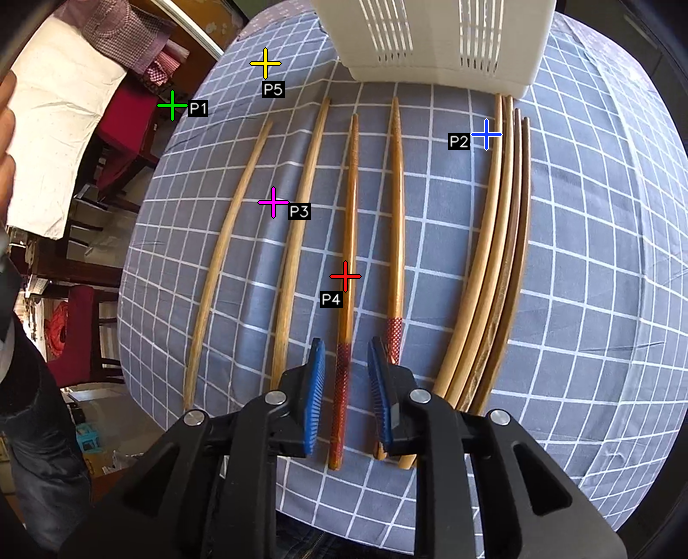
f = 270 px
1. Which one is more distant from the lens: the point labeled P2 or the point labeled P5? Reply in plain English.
In this photo, of the point labeled P2 and the point labeled P5, the more distant one is the point labeled P5.
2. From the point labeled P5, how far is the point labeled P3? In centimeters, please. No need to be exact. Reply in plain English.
Measured in 3D, the distance from the point labeled P5 to the point labeled P3 is 18 cm.
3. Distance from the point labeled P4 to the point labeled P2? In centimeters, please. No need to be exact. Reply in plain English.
distance from the point labeled P2 to the point labeled P4 is roughly 13 cm
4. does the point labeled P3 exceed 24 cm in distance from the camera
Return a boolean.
false
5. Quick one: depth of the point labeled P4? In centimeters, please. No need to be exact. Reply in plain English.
The camera sees the point labeled P4 at a depth of 14 cm.
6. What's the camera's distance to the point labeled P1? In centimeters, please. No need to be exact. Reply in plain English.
The distance between the lens and the point labeled P1 is 101 cm.
